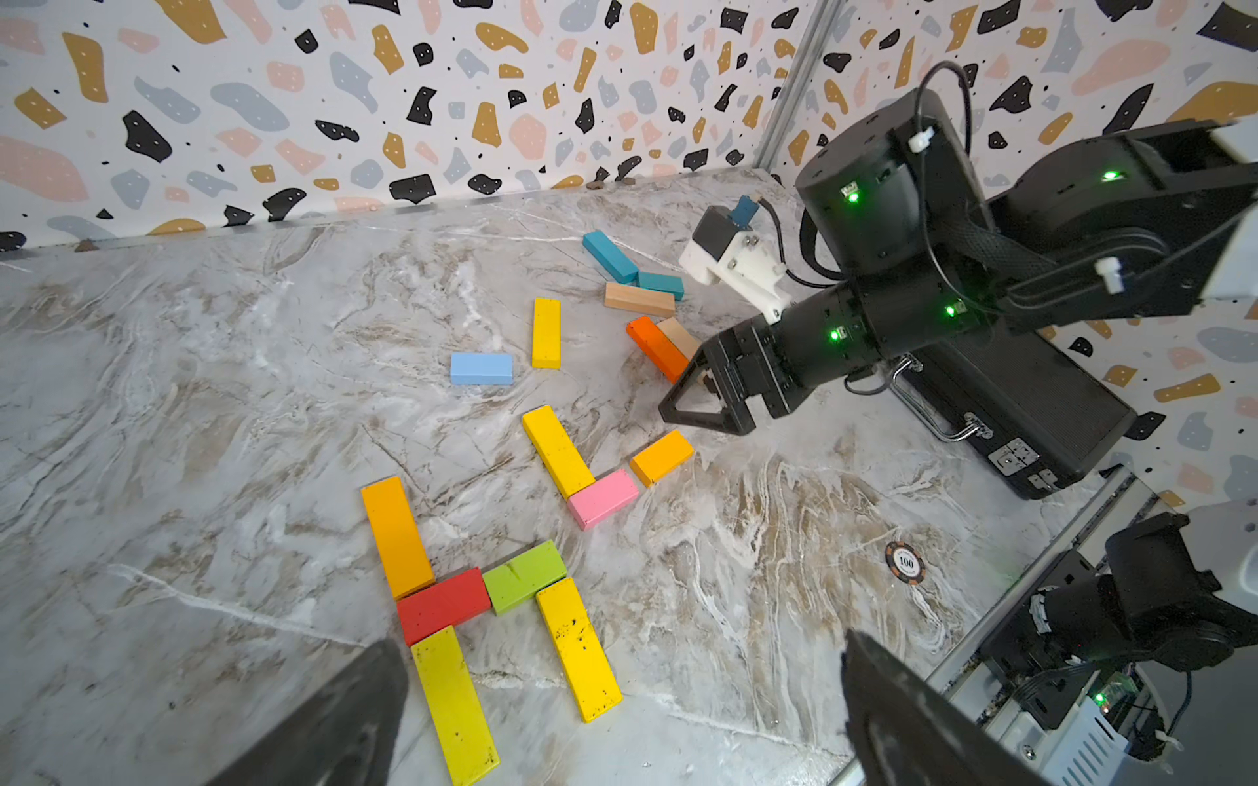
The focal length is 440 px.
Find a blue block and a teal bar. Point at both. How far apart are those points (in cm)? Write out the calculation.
Blue block: pixel (481, 369), depth: about 43.9 cm
Teal bar: pixel (608, 256), depth: about 57.8 cm
Offset in the image plane: about 19.3 cm
Depth offset = 57.8 - 43.9 = 13.9 cm
Total distance = sqrt(offset in the image plane^2 + depth offset^2) = sqrt(19.3^2 + 13.9^2) = 23.8 cm
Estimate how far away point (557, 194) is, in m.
0.65
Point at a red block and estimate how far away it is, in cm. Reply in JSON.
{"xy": [445, 606], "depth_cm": 32.0}
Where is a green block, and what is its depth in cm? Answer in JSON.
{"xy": [524, 576], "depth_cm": 34.2}
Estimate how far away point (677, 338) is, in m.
0.52
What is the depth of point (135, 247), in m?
0.45
